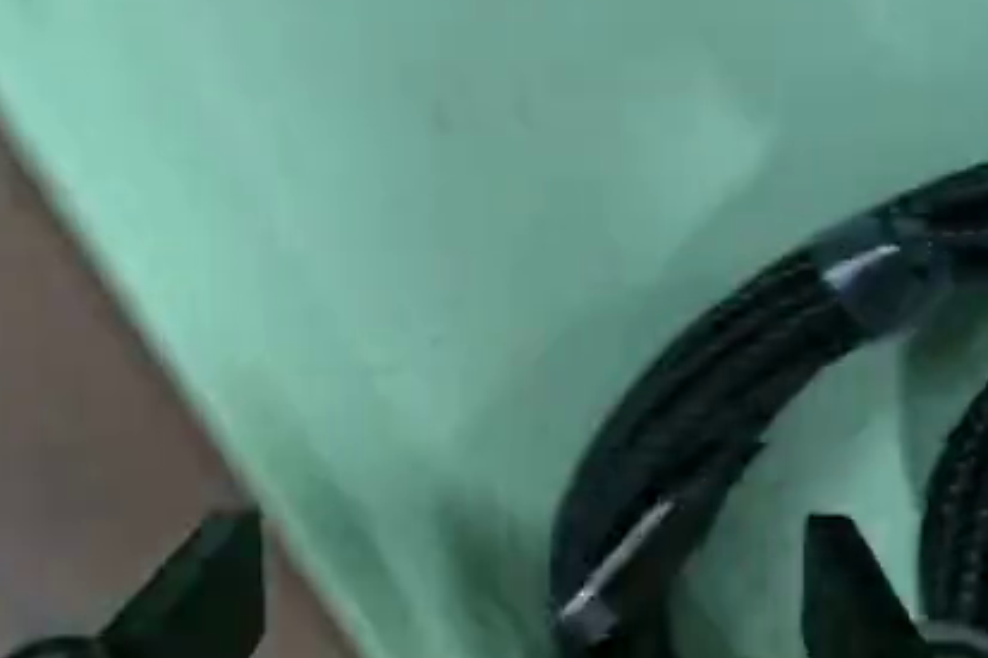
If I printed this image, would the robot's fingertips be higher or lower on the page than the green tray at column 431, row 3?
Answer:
In the image, the robot's fingertips appear lower than the green tray at column 431, row 3.
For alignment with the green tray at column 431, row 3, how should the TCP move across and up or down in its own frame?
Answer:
The offset is 2.0 cm left and 8.8 cm up.
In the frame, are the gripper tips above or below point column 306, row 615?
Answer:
In the frame, the gripper tips are above point column 306, row 615.
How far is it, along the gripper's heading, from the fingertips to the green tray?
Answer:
2.0 cm.
